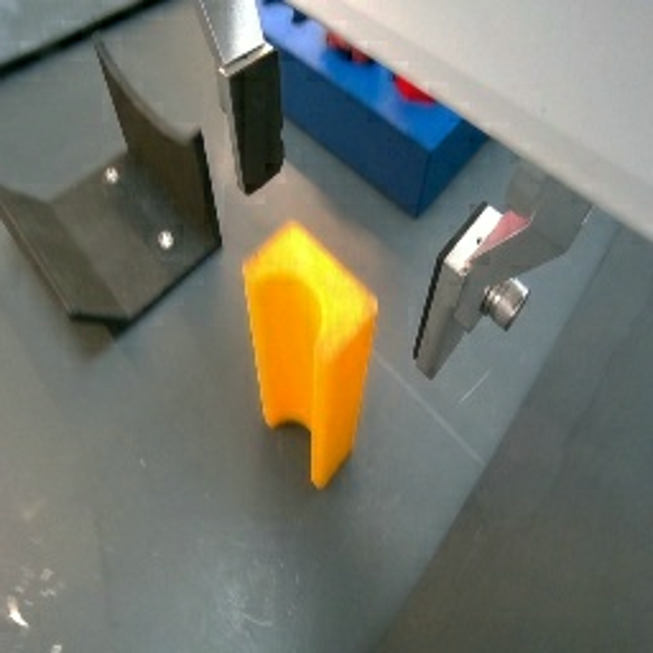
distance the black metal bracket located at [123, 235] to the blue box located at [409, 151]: 0.213 metres
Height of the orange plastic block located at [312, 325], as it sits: 0.100 metres
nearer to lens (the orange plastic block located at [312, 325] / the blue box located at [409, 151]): the orange plastic block
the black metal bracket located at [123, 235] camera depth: 0.289 metres
